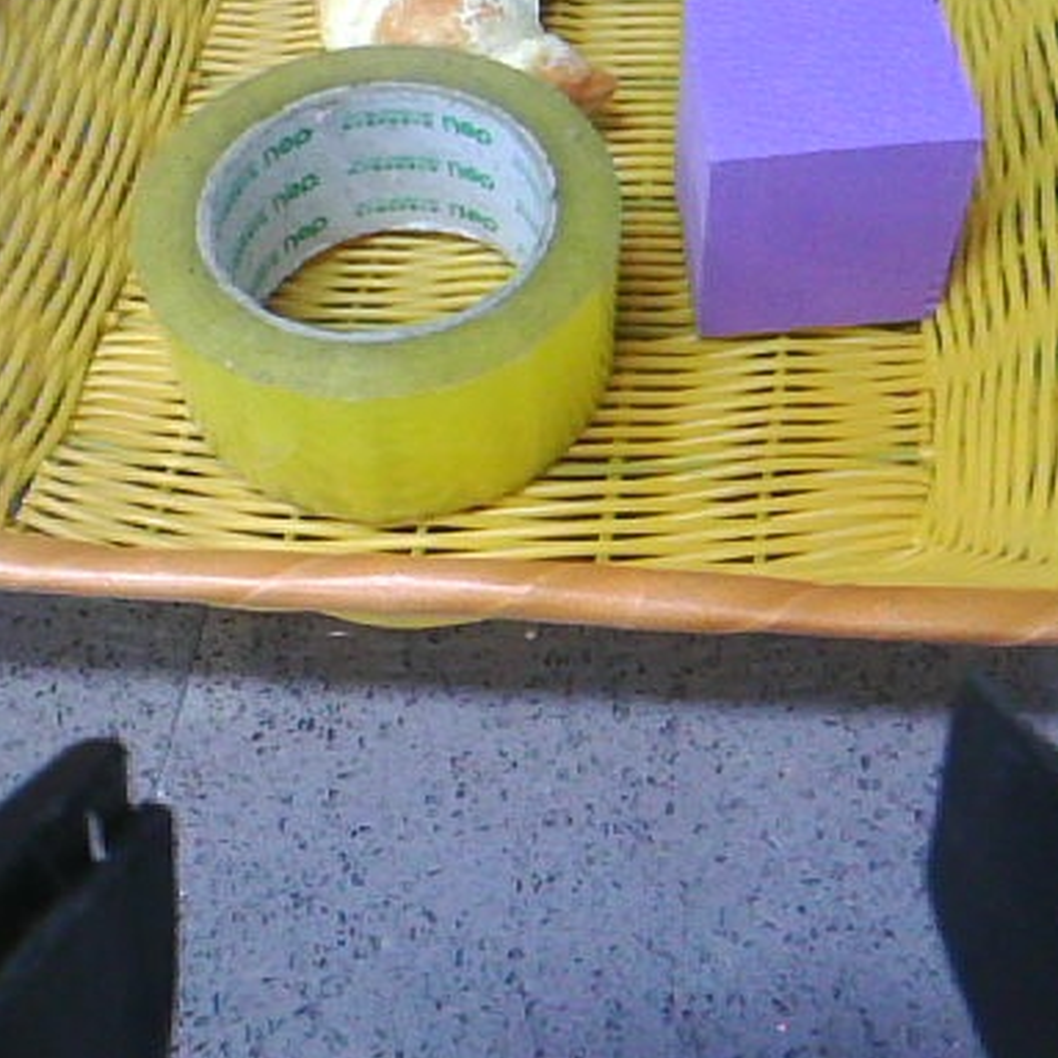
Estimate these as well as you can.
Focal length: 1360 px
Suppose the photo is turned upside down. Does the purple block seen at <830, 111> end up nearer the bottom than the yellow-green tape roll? yes
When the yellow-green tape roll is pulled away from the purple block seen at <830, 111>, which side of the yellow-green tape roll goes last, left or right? right
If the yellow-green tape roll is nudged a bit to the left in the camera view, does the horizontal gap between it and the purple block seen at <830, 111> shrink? no
